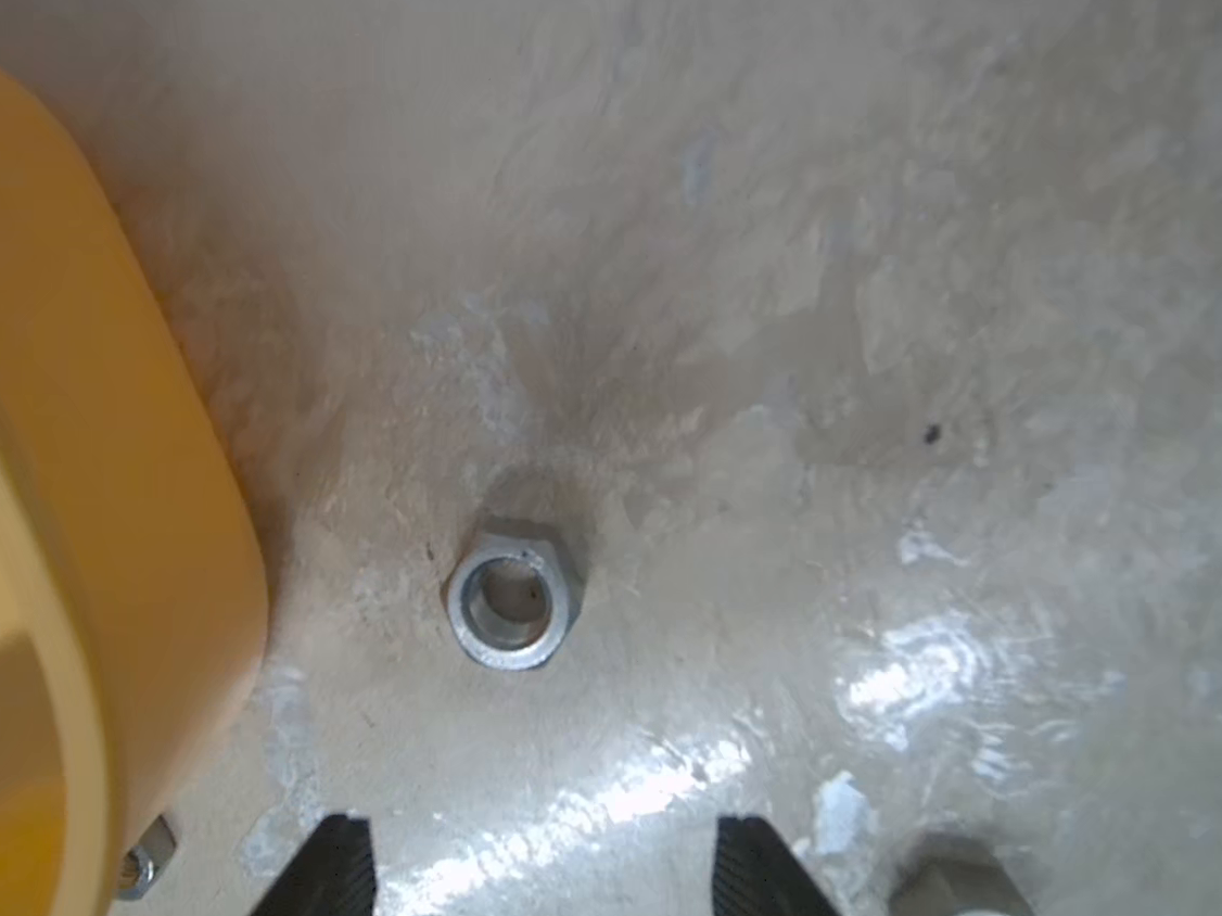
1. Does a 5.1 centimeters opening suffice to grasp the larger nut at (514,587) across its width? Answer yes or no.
Yes
